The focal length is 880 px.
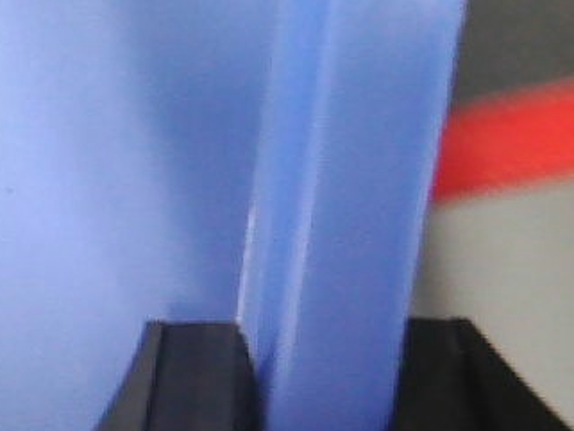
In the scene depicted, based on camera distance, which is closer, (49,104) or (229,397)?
(229,397)

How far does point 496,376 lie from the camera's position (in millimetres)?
96

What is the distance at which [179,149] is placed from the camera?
14.5 cm

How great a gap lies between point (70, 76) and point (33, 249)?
0.03 meters

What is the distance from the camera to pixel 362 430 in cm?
9.3

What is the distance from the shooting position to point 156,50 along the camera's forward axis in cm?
14.0

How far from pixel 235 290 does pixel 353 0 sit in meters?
0.07

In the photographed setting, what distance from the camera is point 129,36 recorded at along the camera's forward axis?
139 millimetres

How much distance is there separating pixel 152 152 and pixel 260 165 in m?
0.02

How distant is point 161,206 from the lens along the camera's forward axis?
14.7 cm

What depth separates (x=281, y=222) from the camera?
0.393 ft

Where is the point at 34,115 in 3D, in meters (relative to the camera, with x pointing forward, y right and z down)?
(0.141, -0.040, -0.016)

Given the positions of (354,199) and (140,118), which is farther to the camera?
(140,118)

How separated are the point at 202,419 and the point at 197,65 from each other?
0.07m

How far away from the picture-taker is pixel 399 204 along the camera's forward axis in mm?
92

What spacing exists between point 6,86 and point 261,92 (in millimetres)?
40

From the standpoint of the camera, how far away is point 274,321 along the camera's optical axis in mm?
105

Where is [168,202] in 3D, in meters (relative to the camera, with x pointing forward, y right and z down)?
(0.147, -0.019, -0.002)

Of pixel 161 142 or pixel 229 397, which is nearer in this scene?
pixel 229 397

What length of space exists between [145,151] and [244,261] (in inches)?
0.98

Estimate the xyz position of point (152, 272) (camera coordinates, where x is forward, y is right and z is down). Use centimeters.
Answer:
(14.9, -2.2, 0.9)
